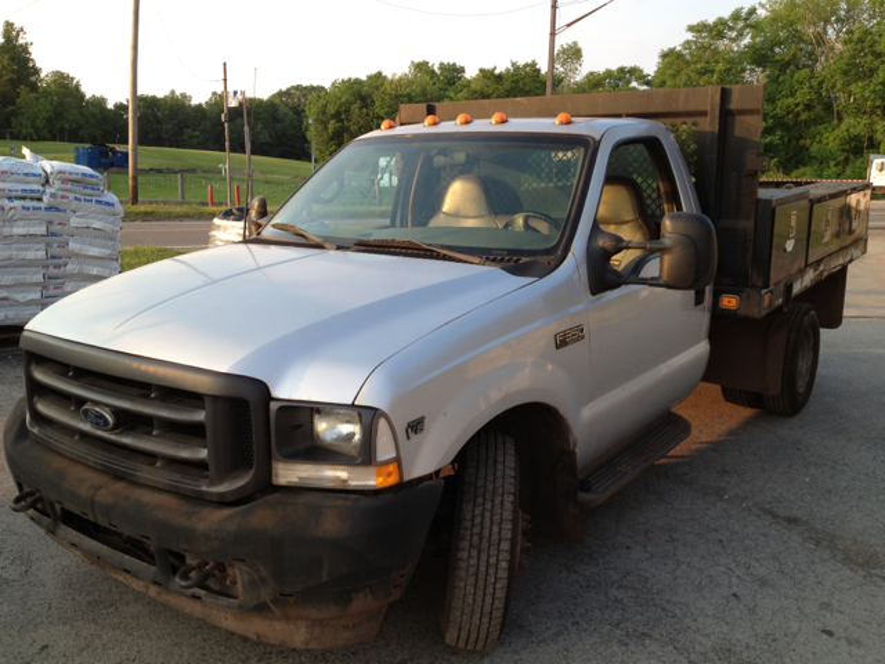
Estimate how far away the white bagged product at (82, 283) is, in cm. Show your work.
Endpoints: (63, 290), (96, 276)
Physical size ≈ 33.4 cm
Size in pixels = sqrt((96 - 63)^2 + (290 - 276)^2) = 36 px
Focal length ≈ 800 px
Depth = focal length * physical size / size in pixels = 800 * 33.4 / 36 = 742.2 cm
